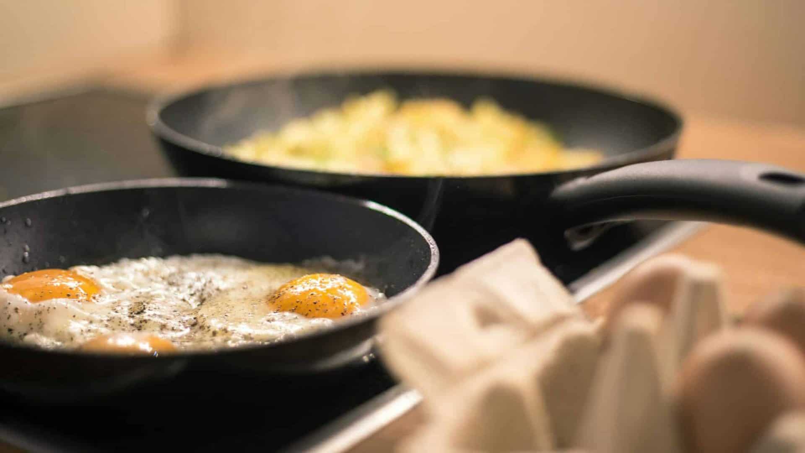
Which is the more distant of the cooked food in pan near 414,139 and the brown egg near 650,285? Reply in plain English.

The cooked food in pan is more distant.

